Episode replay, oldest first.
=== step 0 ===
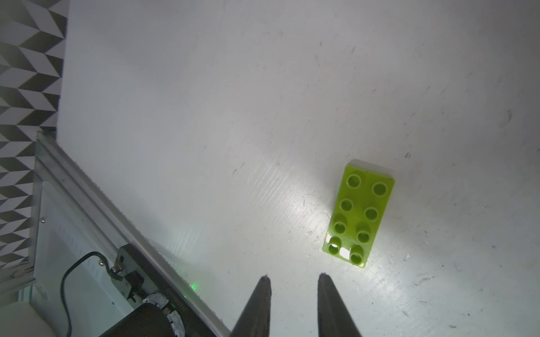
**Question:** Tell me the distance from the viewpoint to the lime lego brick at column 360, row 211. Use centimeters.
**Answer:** 12.7

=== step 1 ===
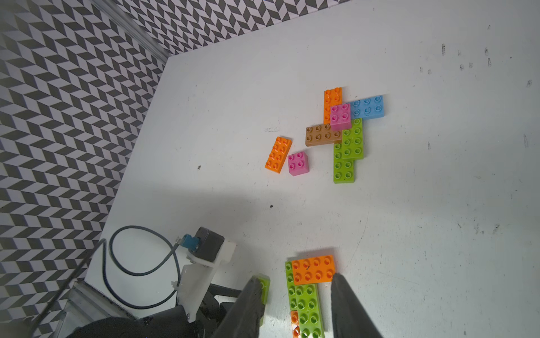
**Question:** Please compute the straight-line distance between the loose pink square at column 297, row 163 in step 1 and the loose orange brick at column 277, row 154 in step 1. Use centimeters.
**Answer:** 4.9

